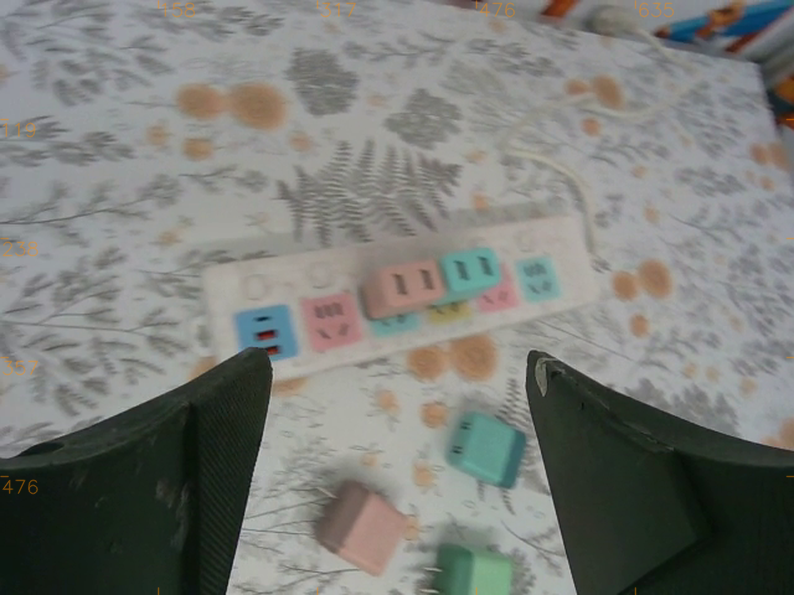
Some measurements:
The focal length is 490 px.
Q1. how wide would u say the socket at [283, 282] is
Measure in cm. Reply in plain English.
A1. That'd be about 7.7 centimetres.

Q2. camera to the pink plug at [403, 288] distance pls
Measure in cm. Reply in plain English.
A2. About 28.8 centimetres from the camera.

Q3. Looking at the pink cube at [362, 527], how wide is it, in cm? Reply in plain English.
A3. About 4.9 centimetres, judging by the image.

